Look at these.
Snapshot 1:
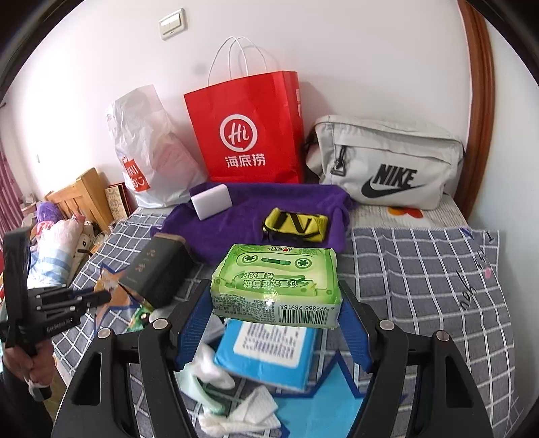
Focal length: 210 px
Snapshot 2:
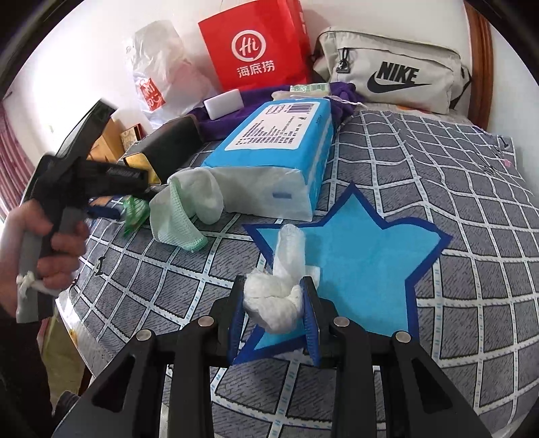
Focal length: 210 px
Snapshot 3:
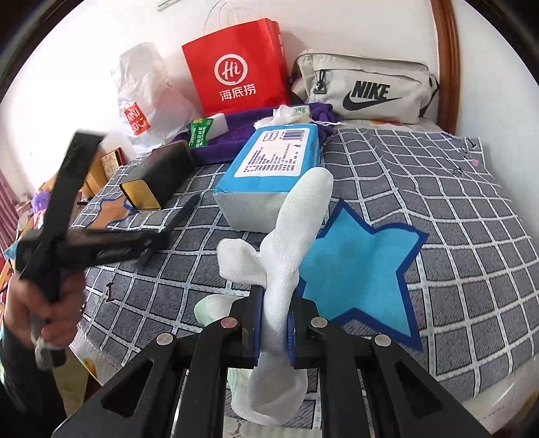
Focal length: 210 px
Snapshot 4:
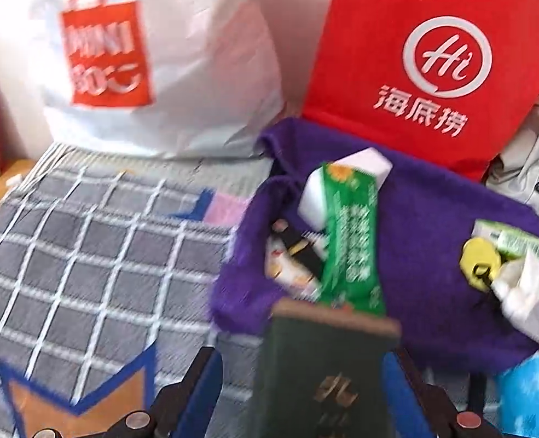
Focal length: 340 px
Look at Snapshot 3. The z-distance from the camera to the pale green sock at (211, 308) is 13.2cm.
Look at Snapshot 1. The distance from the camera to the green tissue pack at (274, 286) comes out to 10.1cm.
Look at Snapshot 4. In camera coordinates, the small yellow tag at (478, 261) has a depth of 27.0cm.
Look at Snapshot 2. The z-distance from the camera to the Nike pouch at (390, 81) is 28.6cm.
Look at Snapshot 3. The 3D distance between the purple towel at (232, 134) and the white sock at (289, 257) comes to 40.8cm.
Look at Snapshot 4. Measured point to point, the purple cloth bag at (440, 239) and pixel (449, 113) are 13.0cm apart.
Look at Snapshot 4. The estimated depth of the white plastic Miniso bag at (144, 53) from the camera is 20.5cm.
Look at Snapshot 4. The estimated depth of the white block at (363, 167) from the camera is 27.7cm.
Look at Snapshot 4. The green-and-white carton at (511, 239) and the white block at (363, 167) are 17.0cm apart.
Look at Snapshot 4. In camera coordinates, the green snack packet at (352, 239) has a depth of 24.9cm.
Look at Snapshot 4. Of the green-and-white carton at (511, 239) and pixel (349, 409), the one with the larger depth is the green-and-white carton at (511, 239).
